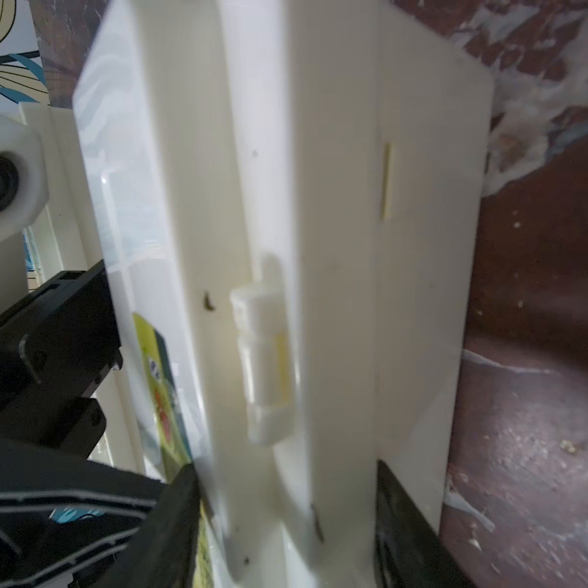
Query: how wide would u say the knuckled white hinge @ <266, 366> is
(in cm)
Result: ~1.0 cm
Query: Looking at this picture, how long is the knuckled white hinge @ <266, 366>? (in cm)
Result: ~3.3 cm
